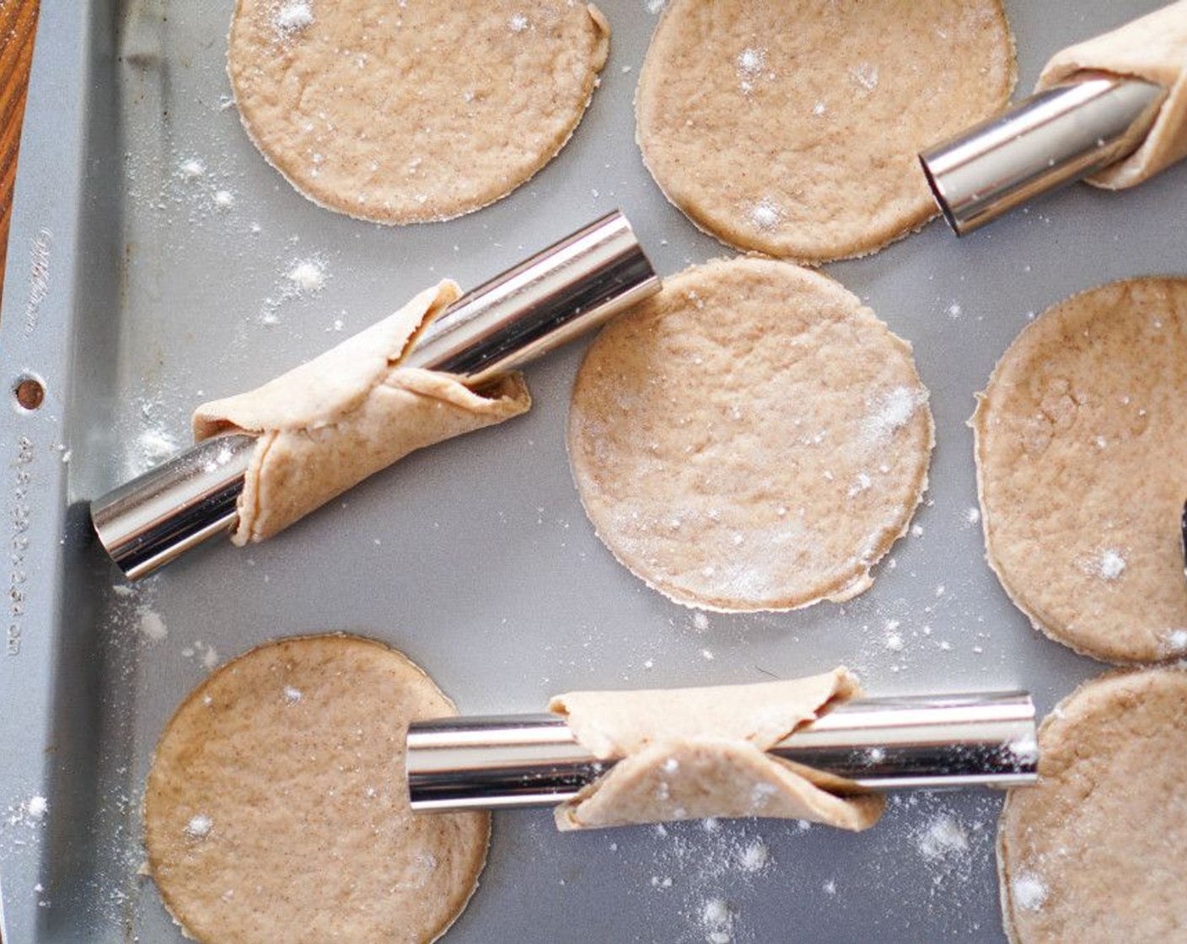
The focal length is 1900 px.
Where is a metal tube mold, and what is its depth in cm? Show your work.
Pixel: (814, 745)
Endpoints: (406, 764), (1033, 735)
Size in the image = sqrt((1033 - 406)**2 + (764 - 735)**2) = 628 px
Actual size ~ 13.6 cm
Depth = focal length * actual size / size in the image = 1900 * 13.6 / 628 = 41.1 cm
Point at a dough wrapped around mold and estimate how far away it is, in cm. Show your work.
Pixel: (707, 755)
Endpoints: (577, 738), (881, 796)
Size in the image = sqrt((881 - 577)**2 + (796 - 738)**2) = 309 px
Actual size ~ 6.7 cm
Depth = focal length * actual size / size in the image = 1900 * 6.7 / 309 = 41.2 cm
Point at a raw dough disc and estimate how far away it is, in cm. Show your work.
Pixel: (750, 436)
Endpoints: (572, 407), (925, 468)
Size in the image = sqrt((925 - 572)**2 + (468 - 407)**2) = 358 px
Actual size ~ 8.3 cm
Depth = focal length * actual size / size in the image = 1900 * 8.3 / 358 = 44.1 cm
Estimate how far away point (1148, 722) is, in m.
0.425
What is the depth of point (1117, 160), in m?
0.424
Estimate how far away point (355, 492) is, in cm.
44.6
